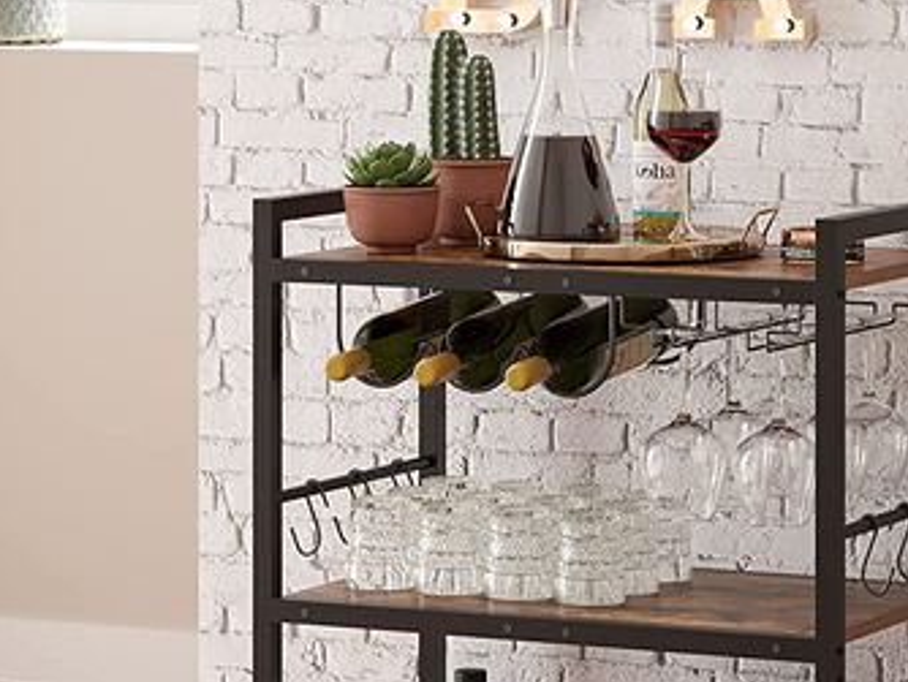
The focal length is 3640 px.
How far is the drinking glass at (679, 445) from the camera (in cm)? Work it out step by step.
Endpoints: (692, 373), (693, 518)
Actual size: about 15.9 cm
Apparent size = sqrt((693 - 692)^2 + (518 - 373)^2) = 145 px
Depth = focal length * actual size / apparent size = 3640 * 15.9 / 145 = 399.1 cm
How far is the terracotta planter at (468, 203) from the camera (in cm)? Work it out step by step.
Endpoints: (472, 160), (472, 247)
Actual size: about 9.7 cm
Apparent size = 247 - 160 = 87 px
Depth = focal length * actual size / apparent size = 3640 * 9.7 / 87 = 405.8 cm
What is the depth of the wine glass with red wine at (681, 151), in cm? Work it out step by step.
Endpoints: (682, 107), (682, 237)
Actual size: about 14.1 cm
Apparent size = 237 - 107 = 130 px
Depth = focal length * actual size / apparent size = 3640 * 14.1 / 130 = 394.8 cm
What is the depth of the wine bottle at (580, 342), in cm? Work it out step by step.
Endpoints: (508, 389), (670, 304)
Actual size: about 20.5 cm
Apparent size = sqrt((670 - 508)^2 + (389 - 304)^2) = 183 px
Depth = focal length * actual size / apparent size = 3640 * 20.5 / 183 = 407.8 cm
